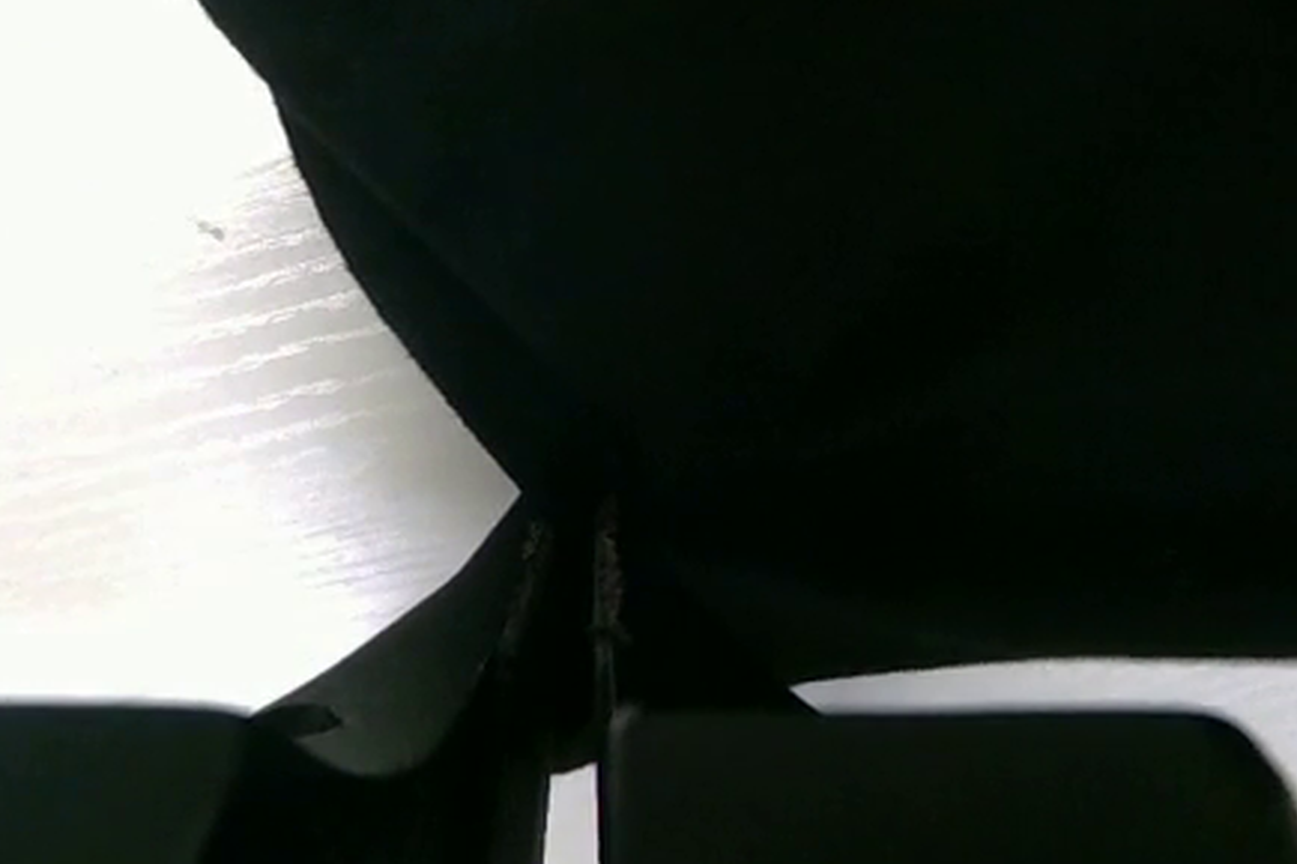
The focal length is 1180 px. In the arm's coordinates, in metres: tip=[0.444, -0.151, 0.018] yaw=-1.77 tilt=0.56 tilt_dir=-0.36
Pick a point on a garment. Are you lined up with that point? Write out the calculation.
Garment: pixel (942, 115)
Spot straight below the gripper: (579, 484)
Gap right in the image: about 0.041 m
Gap up in the image: about 0.047 m
Image right, in the arm's axes = (cos(yaw), sin(yaw)) = (cos(-1.77), sin(-1.77)) = (-0.198, -0.980)
Image up, in the arm's axes = (-sin(yaw), cos(yaw)) = (0.980, -0.198)
Move = gap right * image right + gap up * image up = 0.041 * (-0.198, -0.980) + 0.047 * (0.980, -0.198) = (0.038, -0.049) m
New position = tip + move = (0.444, -0.151) + (0.038, -0.049) = (0.482, -0.200) m
Length of the move = sqrt(0.038^2 + (-0.049)^2) = 0.062 m
Lined up (within 0.02 m)? 0.062 >= 0.02, so no
